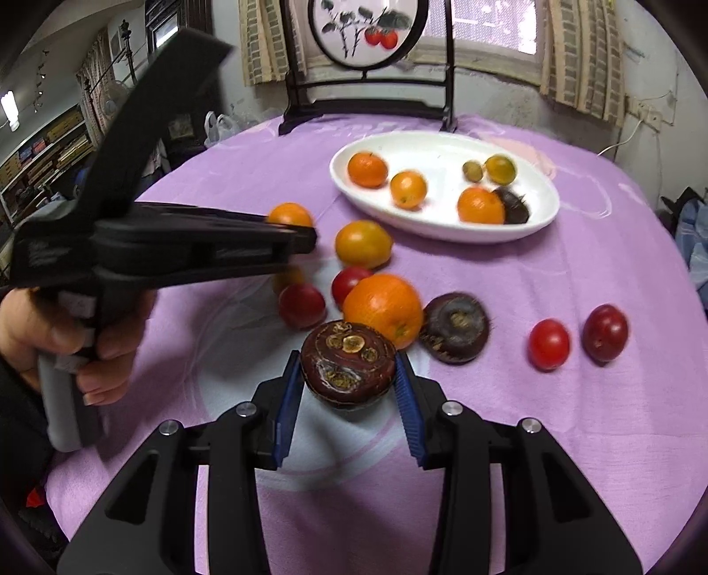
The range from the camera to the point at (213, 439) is 6 centimetres.
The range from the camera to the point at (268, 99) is 114 centimetres.
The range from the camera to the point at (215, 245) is 9 centimetres.
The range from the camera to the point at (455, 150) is 33 centimetres.
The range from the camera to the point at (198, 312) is 19 centimetres.
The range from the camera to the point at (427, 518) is 9 centimetres.
